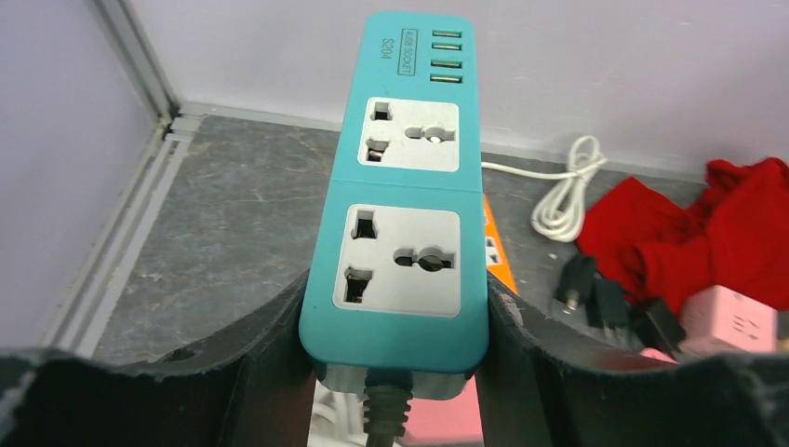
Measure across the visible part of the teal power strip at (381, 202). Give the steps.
True size ≈ 4.7 cm
Edge pixels: (326, 199), (483, 209)
Size in the image = √((483 − 326)² + (209 − 199)²) = 157 px
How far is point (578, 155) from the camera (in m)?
0.543
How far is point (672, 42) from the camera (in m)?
0.433
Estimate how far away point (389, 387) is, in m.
0.107
